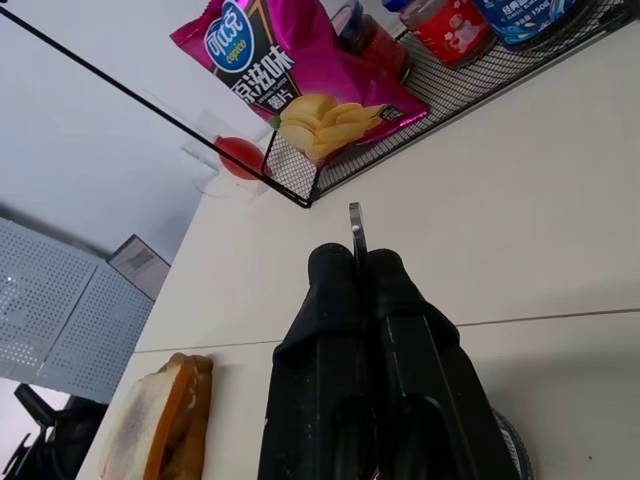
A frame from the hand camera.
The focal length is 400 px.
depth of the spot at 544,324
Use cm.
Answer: It's 17.4 centimetres away.
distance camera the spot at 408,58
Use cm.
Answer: 37.7 centimetres from the camera.
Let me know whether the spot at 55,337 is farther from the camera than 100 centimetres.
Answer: Yes.
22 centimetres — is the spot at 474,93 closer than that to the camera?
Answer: No.
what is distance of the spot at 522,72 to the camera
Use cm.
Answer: Roughly 25.0 centimetres from the viewpoint.
